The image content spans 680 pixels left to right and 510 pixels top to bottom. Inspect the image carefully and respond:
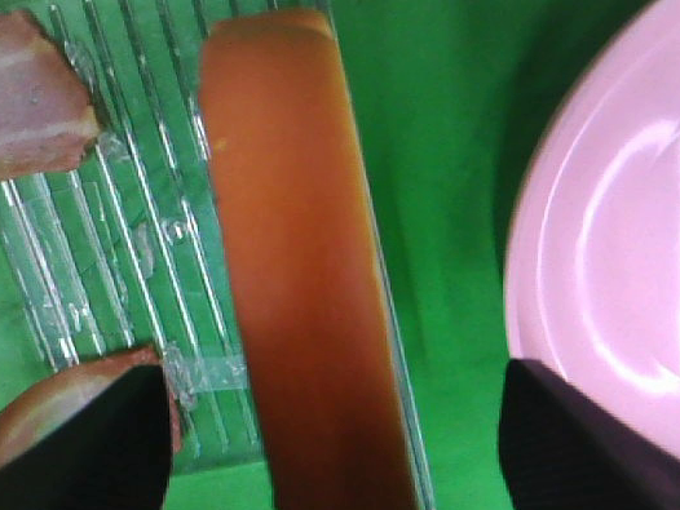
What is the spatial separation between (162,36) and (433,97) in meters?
0.086

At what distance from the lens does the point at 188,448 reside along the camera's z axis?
0.241m

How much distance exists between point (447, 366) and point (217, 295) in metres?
0.086

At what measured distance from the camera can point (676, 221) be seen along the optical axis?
20.7cm

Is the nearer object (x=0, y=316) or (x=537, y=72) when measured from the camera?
(x=537, y=72)

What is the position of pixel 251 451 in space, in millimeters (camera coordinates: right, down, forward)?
(-33, 73, 241)

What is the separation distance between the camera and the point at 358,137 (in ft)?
0.672

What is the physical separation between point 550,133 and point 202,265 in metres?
0.119

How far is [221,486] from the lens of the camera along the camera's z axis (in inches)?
9.73

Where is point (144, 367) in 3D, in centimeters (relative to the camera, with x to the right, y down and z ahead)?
(-3.5, 2.0, 11.4)

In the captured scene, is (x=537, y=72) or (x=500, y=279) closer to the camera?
(x=537, y=72)

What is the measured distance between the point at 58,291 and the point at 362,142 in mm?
117

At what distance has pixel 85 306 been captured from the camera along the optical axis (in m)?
0.224

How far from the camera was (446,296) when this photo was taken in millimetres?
222

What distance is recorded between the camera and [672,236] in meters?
0.209

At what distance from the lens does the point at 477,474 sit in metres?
0.245

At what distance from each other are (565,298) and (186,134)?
13.4 centimetres

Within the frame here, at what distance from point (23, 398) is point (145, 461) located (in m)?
0.130

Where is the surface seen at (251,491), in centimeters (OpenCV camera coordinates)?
(-3.4, 9.1, 24.8)

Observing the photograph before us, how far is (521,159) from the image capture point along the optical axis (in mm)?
207
